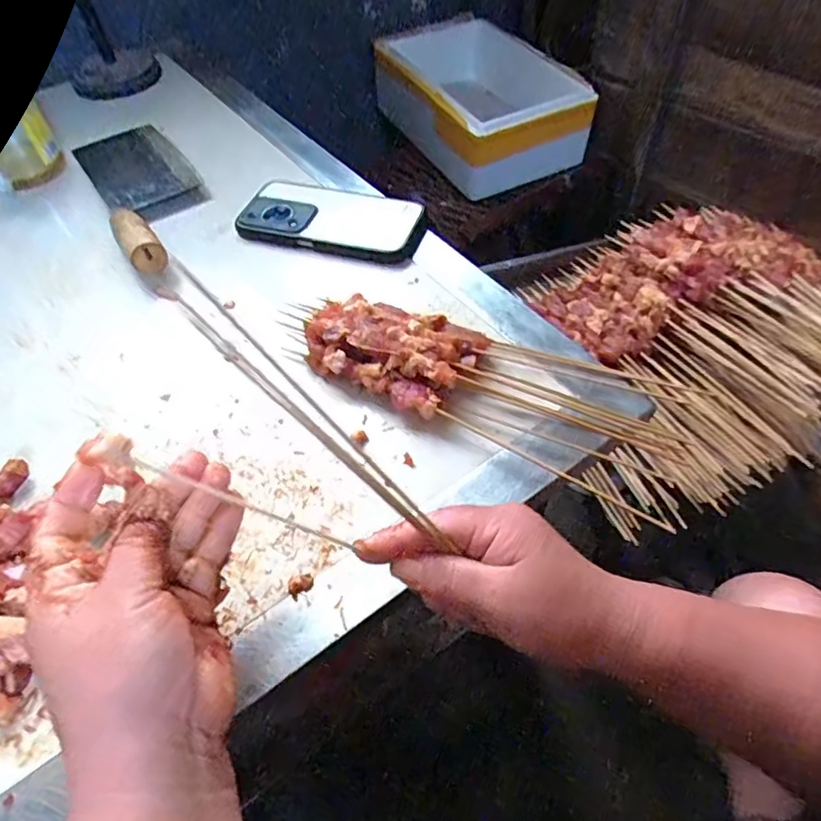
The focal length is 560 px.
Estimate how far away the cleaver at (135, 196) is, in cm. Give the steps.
Edges: (97, 140), (163, 274)
Actual span ≈ 15.1 cm
Span in the image = √((163 − 97)² + (274 − 140)²) = 149 px
Depth = focal length × actual span / span in the image = 560 × 15.1 / 149 = 56.8 cm
